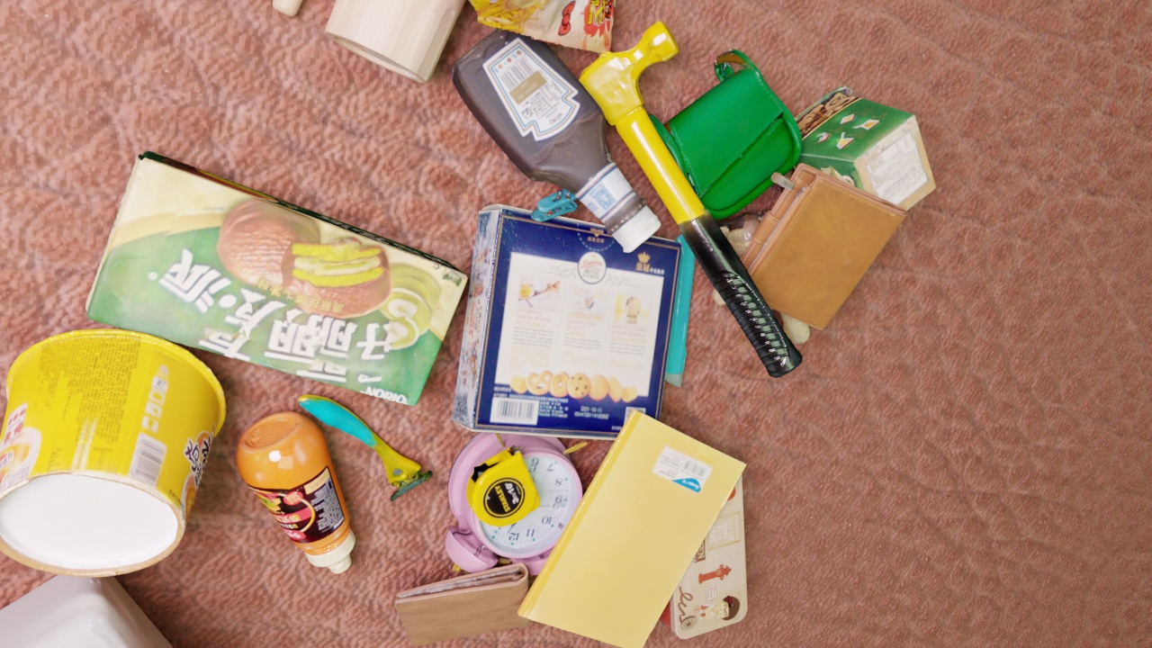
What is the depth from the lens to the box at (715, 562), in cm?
83.4
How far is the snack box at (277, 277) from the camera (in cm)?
60.6
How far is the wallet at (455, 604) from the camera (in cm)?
73.2
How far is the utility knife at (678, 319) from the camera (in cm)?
79.0
